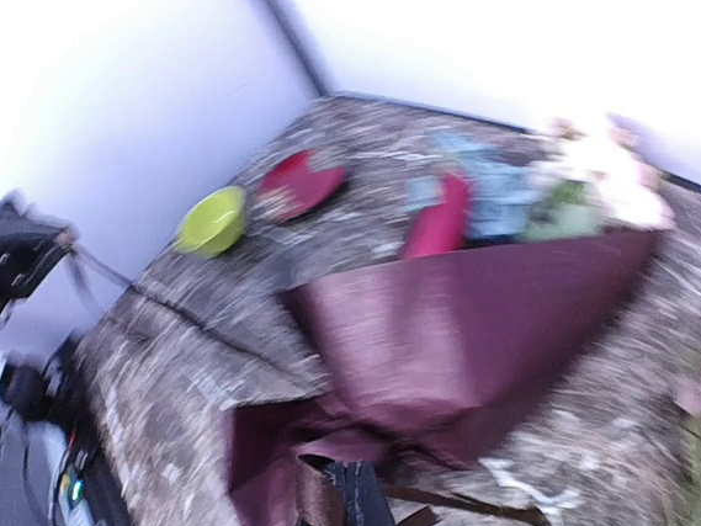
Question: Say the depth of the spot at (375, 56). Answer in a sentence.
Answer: The distance between the lens and the spot at (375, 56) is 65.1 centimeters.

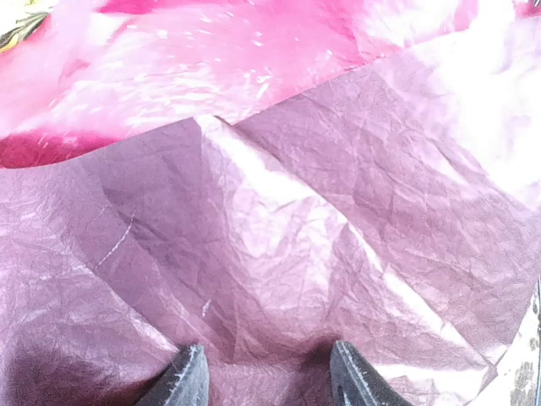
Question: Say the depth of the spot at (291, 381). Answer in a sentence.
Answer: The distance between the lens and the spot at (291, 381) is 9.4 centimeters.

